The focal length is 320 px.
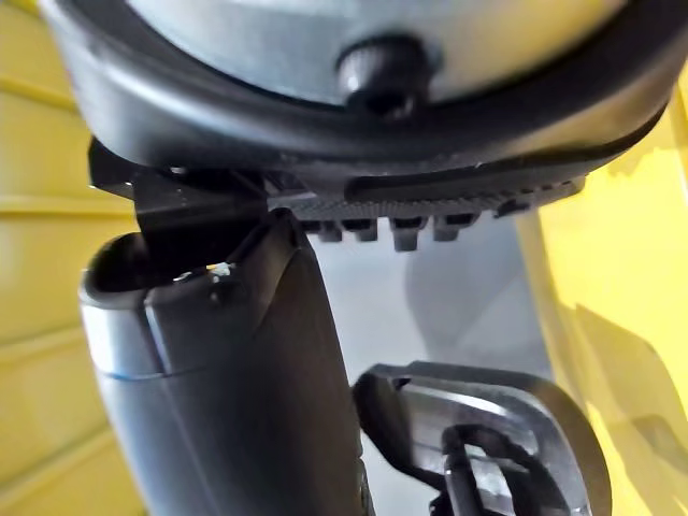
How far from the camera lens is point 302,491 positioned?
7.7 centimetres

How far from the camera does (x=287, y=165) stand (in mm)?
64

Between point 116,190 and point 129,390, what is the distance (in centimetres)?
5.4

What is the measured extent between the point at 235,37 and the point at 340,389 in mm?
77

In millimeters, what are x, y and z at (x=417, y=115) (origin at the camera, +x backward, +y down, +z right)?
(-60, -27, 12)

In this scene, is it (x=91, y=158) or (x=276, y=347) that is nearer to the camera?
(x=276, y=347)

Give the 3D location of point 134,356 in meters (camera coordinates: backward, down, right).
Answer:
(-0.057, 0.016, -0.038)

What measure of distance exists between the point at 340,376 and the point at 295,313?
2.7 centimetres

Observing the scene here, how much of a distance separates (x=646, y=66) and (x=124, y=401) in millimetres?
107

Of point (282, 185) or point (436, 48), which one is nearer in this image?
point (436, 48)

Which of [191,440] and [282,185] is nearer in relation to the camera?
[191,440]

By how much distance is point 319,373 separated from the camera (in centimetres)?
7.4

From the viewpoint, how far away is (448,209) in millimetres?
103

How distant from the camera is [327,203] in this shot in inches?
3.86

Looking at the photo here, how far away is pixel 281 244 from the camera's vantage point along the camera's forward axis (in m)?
0.078

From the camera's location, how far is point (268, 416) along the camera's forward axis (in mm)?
64

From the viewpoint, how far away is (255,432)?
6.3 centimetres

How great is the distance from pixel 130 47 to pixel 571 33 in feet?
0.231

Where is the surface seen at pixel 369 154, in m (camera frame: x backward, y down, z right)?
(-0.061, -0.021, 0.004)

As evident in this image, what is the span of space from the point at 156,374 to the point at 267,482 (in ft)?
0.116

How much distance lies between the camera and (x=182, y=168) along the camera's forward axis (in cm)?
7.2
